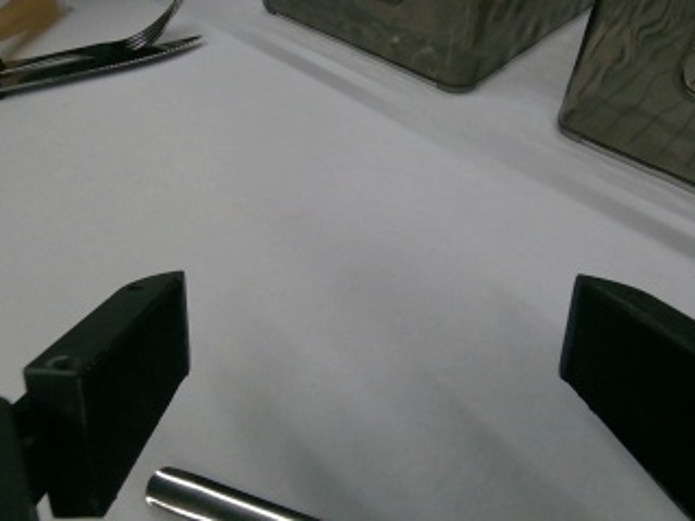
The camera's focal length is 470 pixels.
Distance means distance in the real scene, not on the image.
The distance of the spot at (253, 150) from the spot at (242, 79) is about 5.9 centimeters.
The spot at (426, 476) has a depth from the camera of 11.5 centimeters.
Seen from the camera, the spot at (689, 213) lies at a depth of 16.4 centimeters.
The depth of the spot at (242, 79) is 23.5 centimeters.
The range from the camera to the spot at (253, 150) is 19.9 centimeters.
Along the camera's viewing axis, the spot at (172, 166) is 19.6 centimeters out.
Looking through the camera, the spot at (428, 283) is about 15.1 centimeters away.
